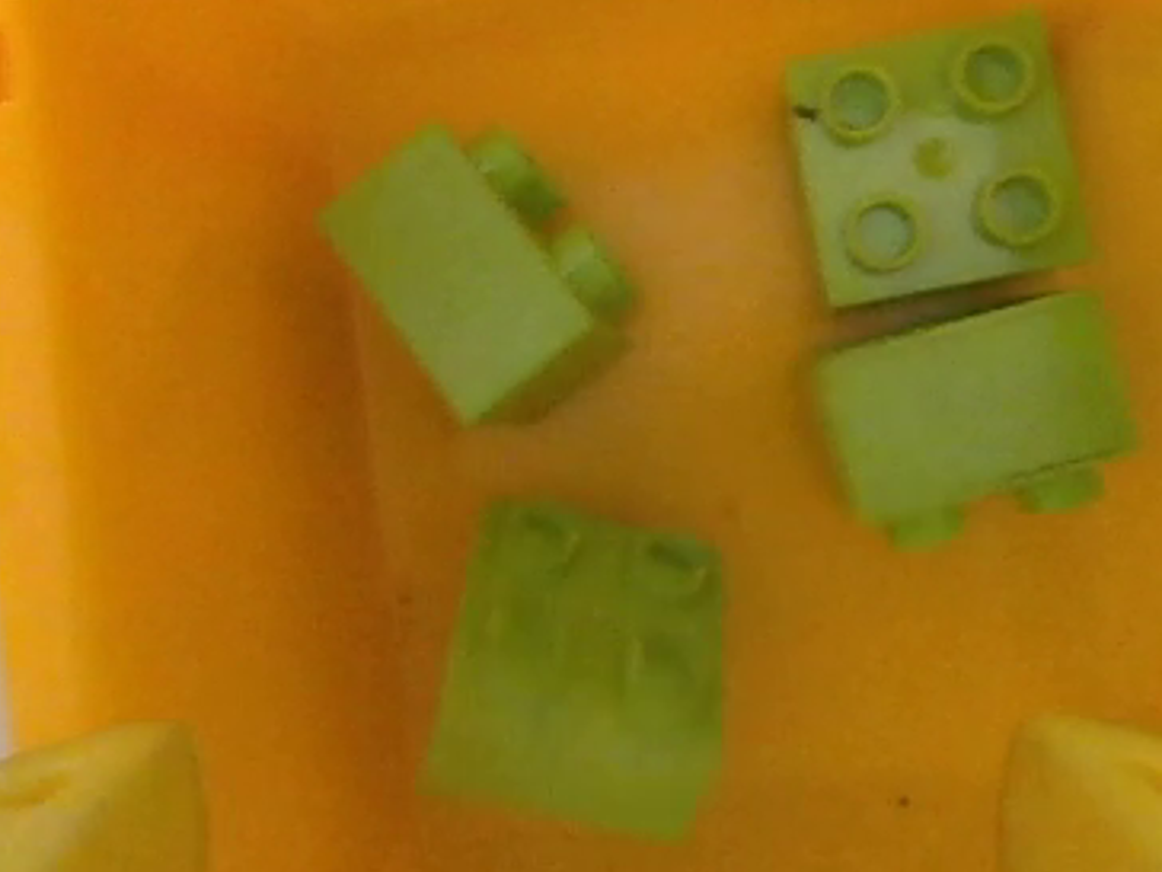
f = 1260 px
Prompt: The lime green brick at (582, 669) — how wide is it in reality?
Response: 0.032 m

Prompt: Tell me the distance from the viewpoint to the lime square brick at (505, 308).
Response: 0.146 m

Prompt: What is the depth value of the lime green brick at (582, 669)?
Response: 0.149 m

